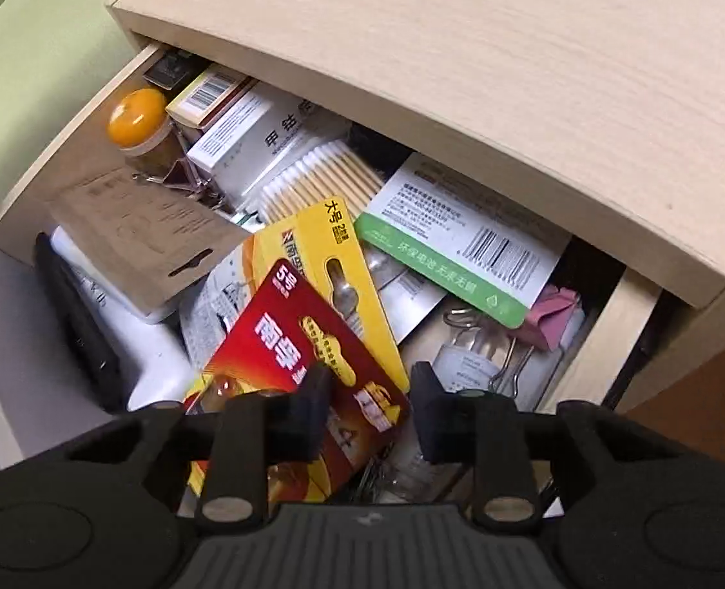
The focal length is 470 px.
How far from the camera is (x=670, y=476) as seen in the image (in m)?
0.057

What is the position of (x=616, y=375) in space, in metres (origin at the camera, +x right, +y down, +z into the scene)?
(0.080, 0.027, 0.135)

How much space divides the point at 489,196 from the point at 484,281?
39 millimetres

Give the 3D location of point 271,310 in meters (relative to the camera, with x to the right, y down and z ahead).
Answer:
(-0.028, 0.005, 0.148)

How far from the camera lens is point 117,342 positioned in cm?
23.5

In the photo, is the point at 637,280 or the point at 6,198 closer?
the point at 637,280

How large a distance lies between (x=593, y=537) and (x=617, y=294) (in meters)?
0.113

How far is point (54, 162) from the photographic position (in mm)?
257

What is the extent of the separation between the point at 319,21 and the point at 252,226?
0.110m

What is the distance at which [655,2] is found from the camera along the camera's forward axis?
13.9 cm

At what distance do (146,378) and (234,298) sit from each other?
72mm

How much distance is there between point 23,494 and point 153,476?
22 millimetres

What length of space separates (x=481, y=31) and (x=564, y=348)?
0.124 meters

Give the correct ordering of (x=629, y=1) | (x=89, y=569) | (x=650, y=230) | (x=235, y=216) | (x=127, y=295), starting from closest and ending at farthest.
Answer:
(x=89, y=569) < (x=650, y=230) < (x=629, y=1) < (x=127, y=295) < (x=235, y=216)

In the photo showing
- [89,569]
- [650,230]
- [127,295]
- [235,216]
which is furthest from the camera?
[235,216]

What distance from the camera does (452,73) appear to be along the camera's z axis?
0.145m

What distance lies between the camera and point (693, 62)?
0.408 feet

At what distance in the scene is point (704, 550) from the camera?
0.041 metres

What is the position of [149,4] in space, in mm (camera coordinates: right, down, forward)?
(-130, -171, 228)

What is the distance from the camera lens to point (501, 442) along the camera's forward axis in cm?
7.7

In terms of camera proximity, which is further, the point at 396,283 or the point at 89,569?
the point at 396,283

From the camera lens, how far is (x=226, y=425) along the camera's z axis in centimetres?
8.3

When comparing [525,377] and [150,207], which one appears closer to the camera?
[525,377]
